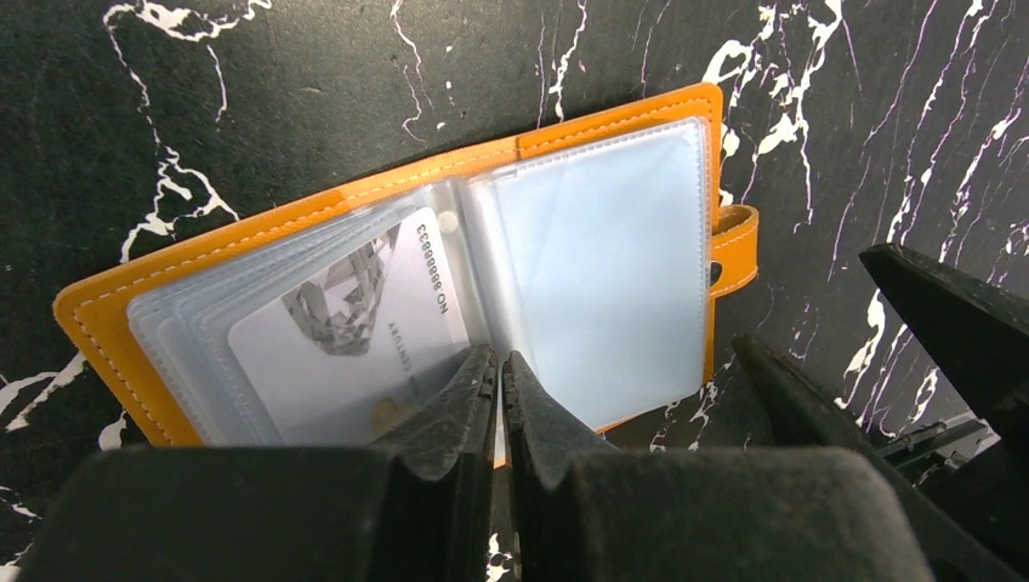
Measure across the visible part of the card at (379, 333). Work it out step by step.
Actual size ≈ 5.0 cm
Edge pixels: (265, 405), (454, 288)
Apparent size = √((454 − 265)² + (405 − 288)²) = 222 px
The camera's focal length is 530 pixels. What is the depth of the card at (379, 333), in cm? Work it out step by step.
Depth = focal length × actual size / apparent size = 530 × 5.0 / 222 = 11.9 cm
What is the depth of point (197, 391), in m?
0.107
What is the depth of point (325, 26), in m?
0.105
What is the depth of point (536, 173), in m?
0.123
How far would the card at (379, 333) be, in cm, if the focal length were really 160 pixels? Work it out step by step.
Depth = focal length × actual size / apparent size = 160 × 5.0 / 222 = 3.6 cm
